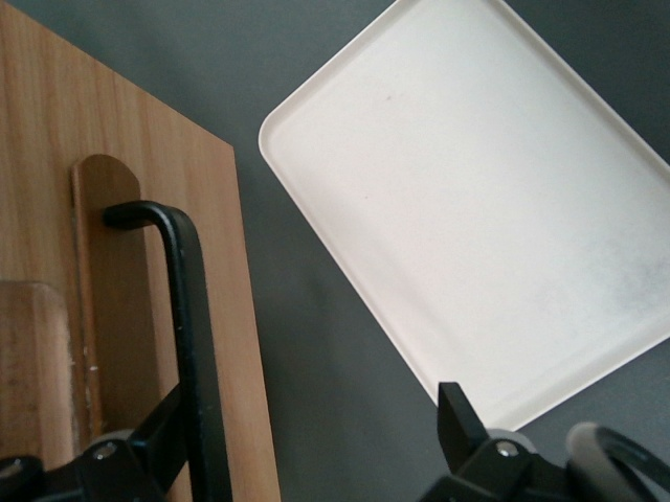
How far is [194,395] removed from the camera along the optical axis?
0.122 meters

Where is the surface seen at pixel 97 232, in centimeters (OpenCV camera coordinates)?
(-9.2, -0.7, 15.3)

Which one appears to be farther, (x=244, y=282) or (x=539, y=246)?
(x=539, y=246)

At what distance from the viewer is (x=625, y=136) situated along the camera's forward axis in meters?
0.336

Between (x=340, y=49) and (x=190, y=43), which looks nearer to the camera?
(x=340, y=49)

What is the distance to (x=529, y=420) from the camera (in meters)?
0.340

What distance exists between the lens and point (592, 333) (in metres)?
0.337

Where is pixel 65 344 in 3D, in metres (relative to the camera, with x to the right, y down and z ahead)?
(-0.093, 0.032, 0.135)

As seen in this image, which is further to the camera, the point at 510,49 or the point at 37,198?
the point at 510,49

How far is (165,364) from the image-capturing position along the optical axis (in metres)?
0.169

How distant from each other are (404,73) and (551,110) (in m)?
0.140

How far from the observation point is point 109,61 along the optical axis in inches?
19.89

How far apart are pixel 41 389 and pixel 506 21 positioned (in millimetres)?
433

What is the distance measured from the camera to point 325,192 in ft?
1.355

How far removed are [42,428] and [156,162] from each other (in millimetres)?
137

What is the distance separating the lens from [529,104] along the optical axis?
36.2 centimetres

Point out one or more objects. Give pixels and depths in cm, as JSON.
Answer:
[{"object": "black bar handle", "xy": [188, 315], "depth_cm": 12.9}]

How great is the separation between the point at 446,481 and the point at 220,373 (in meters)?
0.161
